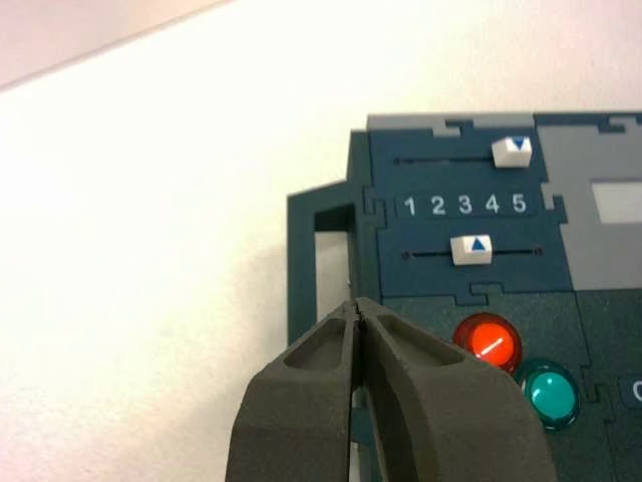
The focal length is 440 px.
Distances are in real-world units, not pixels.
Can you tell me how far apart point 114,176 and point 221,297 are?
5.13 inches

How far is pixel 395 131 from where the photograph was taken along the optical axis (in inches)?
10.02

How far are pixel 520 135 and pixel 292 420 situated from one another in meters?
0.237

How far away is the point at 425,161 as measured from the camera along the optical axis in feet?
0.809

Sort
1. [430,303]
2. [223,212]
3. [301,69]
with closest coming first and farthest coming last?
[430,303], [223,212], [301,69]

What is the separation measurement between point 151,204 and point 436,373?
0.960 ft

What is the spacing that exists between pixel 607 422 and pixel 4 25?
51.8 cm

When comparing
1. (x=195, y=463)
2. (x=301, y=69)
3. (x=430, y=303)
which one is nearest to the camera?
(x=430, y=303)

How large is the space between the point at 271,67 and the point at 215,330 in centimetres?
22.4

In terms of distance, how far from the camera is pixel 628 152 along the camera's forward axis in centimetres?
25.0

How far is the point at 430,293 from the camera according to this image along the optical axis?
0.219 metres

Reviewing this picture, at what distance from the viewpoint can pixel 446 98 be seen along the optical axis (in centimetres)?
36.2

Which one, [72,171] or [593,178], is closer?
[593,178]

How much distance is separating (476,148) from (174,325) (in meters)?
0.228

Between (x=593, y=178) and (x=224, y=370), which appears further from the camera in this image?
(x=224, y=370)

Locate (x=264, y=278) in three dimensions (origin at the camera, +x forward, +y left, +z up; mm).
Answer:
(311, 40, -27)

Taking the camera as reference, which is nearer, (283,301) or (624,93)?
(283,301)

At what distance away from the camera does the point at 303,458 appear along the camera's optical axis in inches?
2.72

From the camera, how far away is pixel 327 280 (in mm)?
312

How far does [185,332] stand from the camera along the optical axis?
0.981ft

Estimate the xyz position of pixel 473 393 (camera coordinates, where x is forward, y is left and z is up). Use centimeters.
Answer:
(7.6, -2.7, -2.7)

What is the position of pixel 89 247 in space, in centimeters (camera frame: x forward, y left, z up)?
(31.8, 16.8, -0.5)

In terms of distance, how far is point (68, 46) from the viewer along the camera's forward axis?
0.374 m
